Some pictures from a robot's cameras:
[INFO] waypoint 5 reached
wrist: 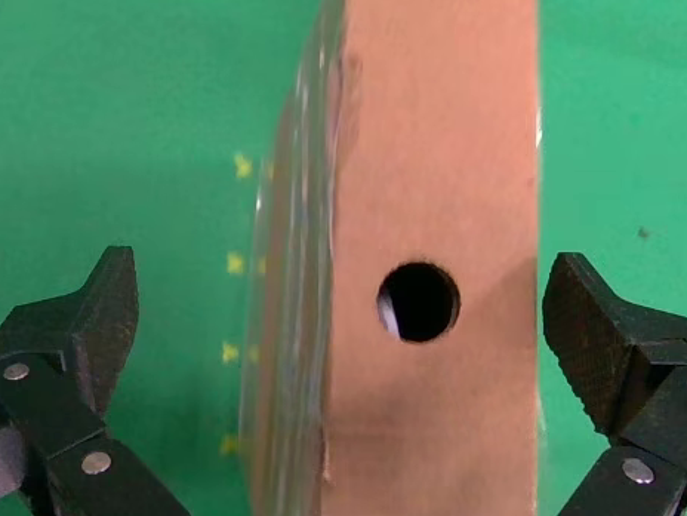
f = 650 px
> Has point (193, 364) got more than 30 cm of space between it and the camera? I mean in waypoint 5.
Yes
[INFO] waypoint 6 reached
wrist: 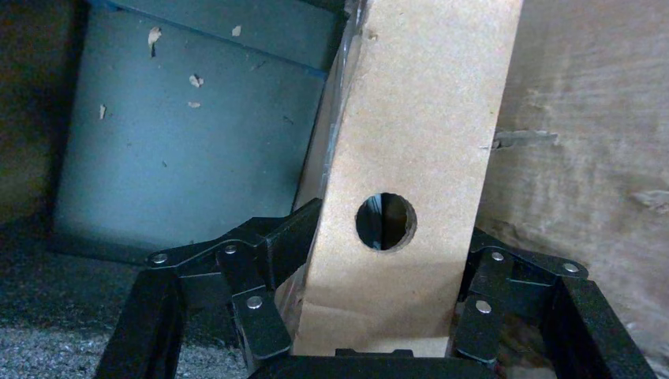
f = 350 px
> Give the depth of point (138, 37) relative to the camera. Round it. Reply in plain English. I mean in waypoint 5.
Roughly 39 cm.
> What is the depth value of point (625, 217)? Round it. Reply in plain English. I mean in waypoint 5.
Somewhere near 43 cm.
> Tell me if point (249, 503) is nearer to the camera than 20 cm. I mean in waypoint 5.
No
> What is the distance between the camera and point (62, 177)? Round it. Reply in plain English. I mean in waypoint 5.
It's about 38 cm away.
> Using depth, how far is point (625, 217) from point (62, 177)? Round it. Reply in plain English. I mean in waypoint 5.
roughly 36 cm
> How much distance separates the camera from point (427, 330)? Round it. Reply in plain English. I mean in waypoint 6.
It's about 12 cm away.
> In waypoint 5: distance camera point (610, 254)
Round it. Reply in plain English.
It's roughly 42 cm from the lens.
